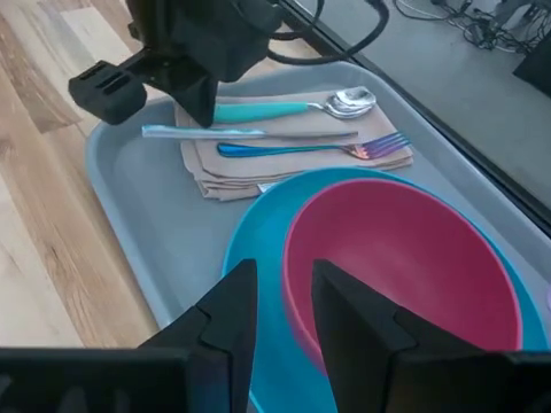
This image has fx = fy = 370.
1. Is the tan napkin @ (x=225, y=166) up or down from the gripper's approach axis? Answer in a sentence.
In gripper coordinates, the vertical direction toward the tan napkin @ (x=225, y=166) is down.
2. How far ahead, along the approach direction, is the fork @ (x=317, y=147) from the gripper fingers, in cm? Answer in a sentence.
Only counting the approach direction, the fork @ (x=317, y=147) is forward of the fingertip plane by 29.0 centimeters.
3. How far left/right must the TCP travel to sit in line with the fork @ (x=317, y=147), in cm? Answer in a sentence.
Measured sideways from the fingers, the position of the fork @ (x=317, y=147) is 5.8 centimeters right.
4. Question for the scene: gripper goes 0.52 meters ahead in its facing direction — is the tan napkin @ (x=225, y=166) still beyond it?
no
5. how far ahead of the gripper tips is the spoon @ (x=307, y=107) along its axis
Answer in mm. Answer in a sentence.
Ignoring sideways offset, the spoon @ (x=307, y=107) is ahead of the fingertips along the gripper's pointing direction by 335 millimeters.
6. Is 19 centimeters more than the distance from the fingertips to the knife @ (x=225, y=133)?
no
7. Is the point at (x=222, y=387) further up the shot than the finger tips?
No.
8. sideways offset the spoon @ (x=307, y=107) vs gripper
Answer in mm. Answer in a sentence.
In the left-right direction, the spoon @ (x=307, y=107) is displaced from the claw by 52 millimeters right.
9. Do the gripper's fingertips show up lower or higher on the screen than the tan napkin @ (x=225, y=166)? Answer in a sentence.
The gripper's fingertips are lower in the photo.
